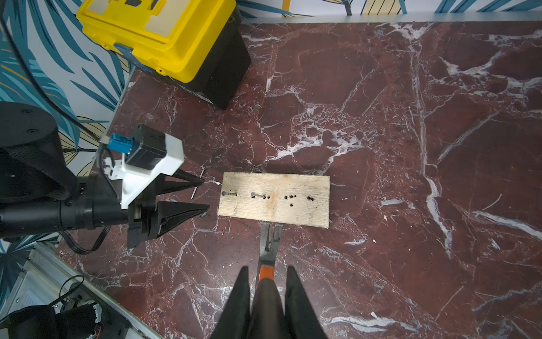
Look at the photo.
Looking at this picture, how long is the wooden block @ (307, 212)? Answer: 19.7 cm
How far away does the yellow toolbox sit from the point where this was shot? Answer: 30.0 cm
